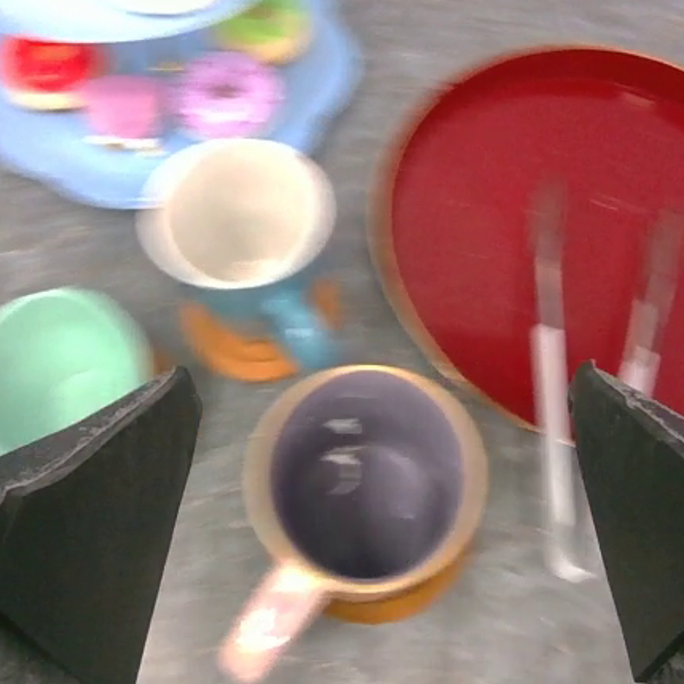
How much left-right adjustment before the fingers are lined up with the coaster at (246, 359)? Close to 8.2 centimetres to the left.
How far ahead of the fingertips, in the direction they point, is the mug at (367, 456)? Still 6.3 centimetres.
Measured only along the gripper's pointing direction, how far away from the fingertips is the coaster at (246, 359)? 14.8 centimetres from the fingertips.
